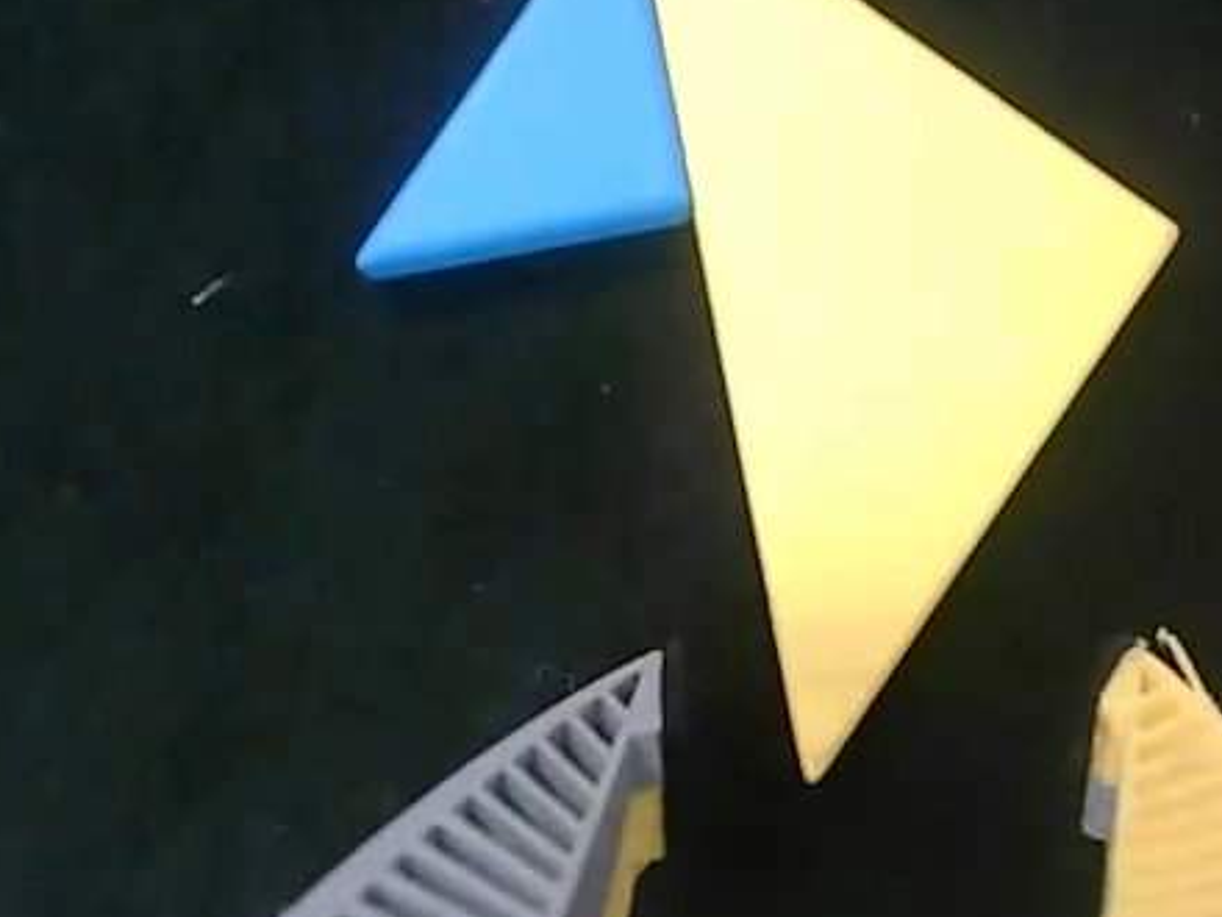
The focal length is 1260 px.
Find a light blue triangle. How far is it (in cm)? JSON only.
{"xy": [551, 123], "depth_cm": 12.9}
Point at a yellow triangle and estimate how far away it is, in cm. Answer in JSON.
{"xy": [890, 351], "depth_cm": 13.2}
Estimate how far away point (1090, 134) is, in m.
0.14
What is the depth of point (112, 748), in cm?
13.0
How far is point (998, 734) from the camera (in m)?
0.14
